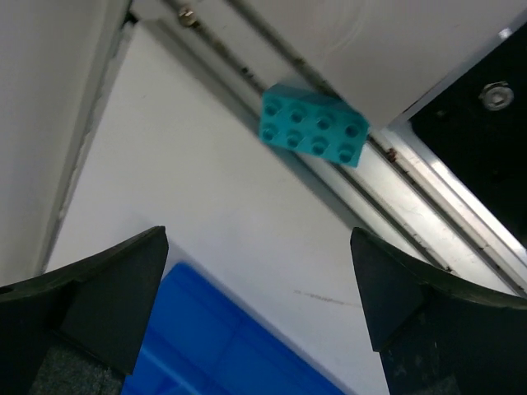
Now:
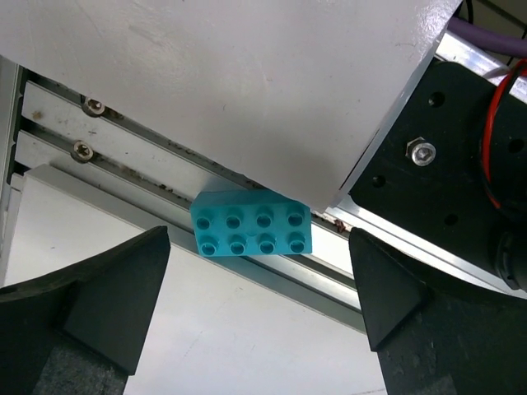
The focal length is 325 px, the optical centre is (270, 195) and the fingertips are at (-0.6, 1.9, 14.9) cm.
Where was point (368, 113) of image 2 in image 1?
[460, 41]
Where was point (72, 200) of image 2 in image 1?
[168, 60]
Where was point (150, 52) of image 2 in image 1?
out of view
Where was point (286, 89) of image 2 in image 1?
out of view
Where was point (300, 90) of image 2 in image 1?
out of view
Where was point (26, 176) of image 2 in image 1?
[137, 27]
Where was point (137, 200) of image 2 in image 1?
[221, 75]
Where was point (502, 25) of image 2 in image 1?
out of view
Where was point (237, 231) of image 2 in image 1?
[297, 126]
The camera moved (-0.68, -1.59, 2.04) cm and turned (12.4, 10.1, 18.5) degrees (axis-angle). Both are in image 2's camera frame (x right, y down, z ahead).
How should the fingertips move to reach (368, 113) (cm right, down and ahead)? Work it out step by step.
In image 1: (460, 41)
Lens distortion: small
Without the rotation = (460, 41) rotated by (-12.4, -10.1, -18.5) degrees = (340, 91)
Parallax in x = 340 - 368 = -28 px
Pixels from centre = 340 - 270 = 70 px
Depth = (focal length * move right - pixels from centre * move ahead) / parallax = (325 * (-0.68) - 70 * 2.04) / (-28) = (-221 - 142.8) / (-28) = -363.8 / (-28) = 13.0 cm
Right of the camera = (x - centre x) * depth / focal length = (368 - 270) * 13.0 / 325 = 3.9 cm
Down from the camera = (y - centre y) * depth / focal length = (113 - 195) * 13.0 / 325 = -3.3 cm
From the fingertips = (right, down, depth) - fingertips = (3.9, -3.3, 13.0) - (-0.6, 1.9, 14.9) = (4.5, -5.2, -1.9) cm
Would the fingertips close on that exact spot? no
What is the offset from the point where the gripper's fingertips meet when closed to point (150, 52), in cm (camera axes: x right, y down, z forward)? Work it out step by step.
In image 1: out of view, so can't triangulate
Estimated depth ≈ 13.3 cm
Right of the camera = (x - centre x) * depth / focal length = (150 - 270) * 13.3 / 325 = -4.9 cm
Down from the camera = (y - centre y) * depth / focal length = (52 - 195) * 13.3 / 325 = -5.9 cm
From the fingertips = (right, down, depth) - fingertips = (-4.9, -5.9, 13.3) - (-0.6, 1.9, 14.9) = (-4.3, -7.8, -1.6) cm
Would the fingertips close on that exact spot? no
